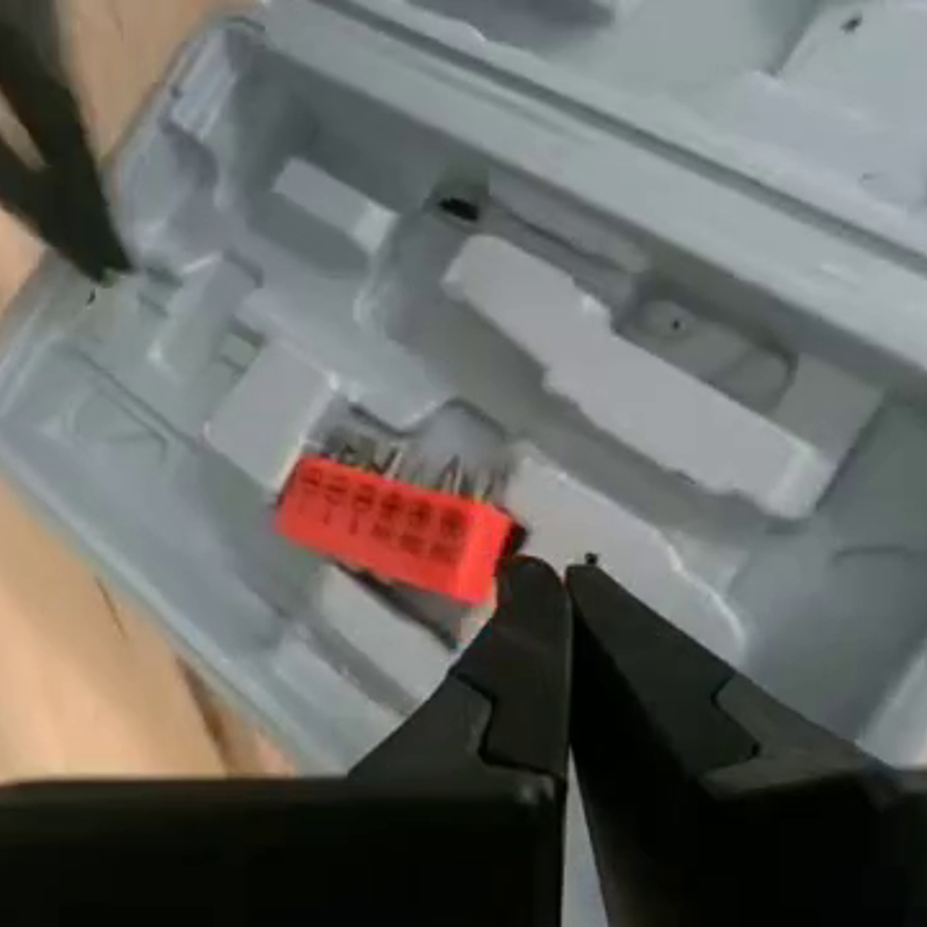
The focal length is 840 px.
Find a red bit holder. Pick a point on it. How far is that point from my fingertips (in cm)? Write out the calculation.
Where the fingertips would meet: pixel (573, 608), depth ~ 10.9 cm
Red bit holder: pixel (408, 531), depth ~ 15.9 cm
Forward = object depth - fingertip depth = 15.9 - 10.9 = 5.0 cm
Right of the fingertips ~ -2.6 cm
Down from the fingertips ~ -0.6 cm
Total distance = sqrt(forward**2 + right**2 + down**2) = sqrt(5.0**2 + (-2.6)**2 + (-0.6)**2) = 5.7 cm
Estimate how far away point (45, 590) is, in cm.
20.7
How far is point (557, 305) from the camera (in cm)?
16.2
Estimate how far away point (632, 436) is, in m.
0.151
